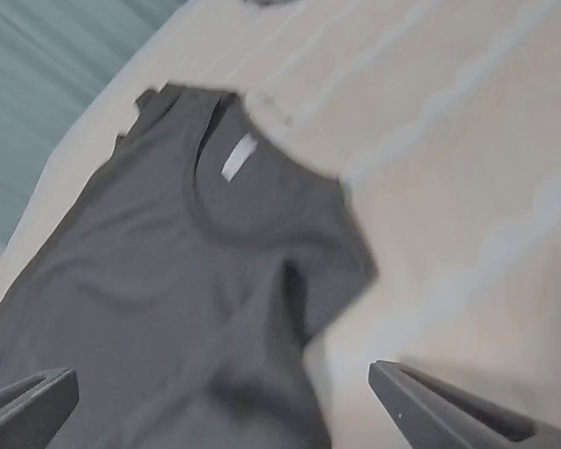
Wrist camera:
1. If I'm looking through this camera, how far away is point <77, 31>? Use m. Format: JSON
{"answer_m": 1.139}
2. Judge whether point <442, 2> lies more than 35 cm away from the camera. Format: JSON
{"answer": false}
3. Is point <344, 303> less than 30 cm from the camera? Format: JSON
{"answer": true}
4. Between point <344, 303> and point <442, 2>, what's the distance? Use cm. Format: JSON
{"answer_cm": 21.4}
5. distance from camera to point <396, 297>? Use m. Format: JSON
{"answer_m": 0.128}
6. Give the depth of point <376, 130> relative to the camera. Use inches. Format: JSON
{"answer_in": 6.9}
